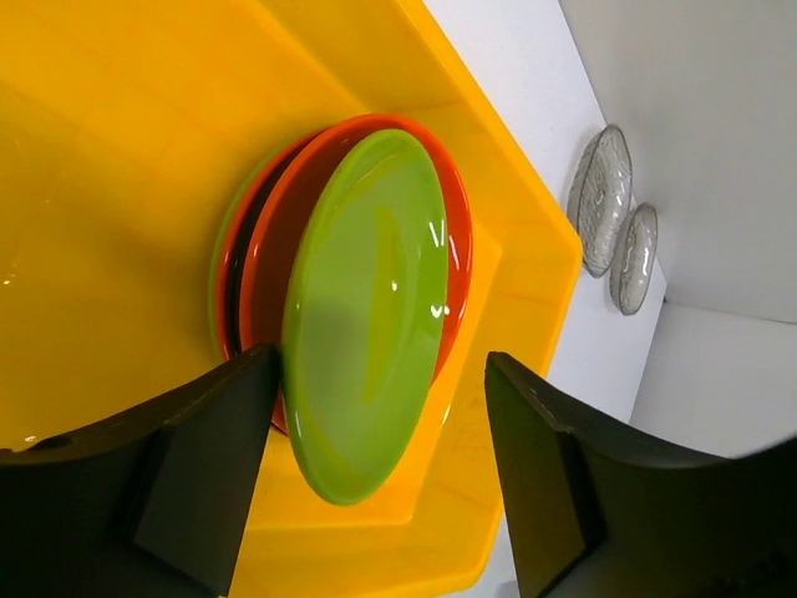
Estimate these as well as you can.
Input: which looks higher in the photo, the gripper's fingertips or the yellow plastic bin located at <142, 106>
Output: the yellow plastic bin located at <142, 106>
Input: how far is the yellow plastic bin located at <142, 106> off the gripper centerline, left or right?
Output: 8.5 cm to the left
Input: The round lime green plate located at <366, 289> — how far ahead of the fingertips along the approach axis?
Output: about 4.4 cm
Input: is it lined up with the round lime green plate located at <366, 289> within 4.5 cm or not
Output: yes
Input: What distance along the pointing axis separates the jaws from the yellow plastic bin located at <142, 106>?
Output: about 7.9 cm
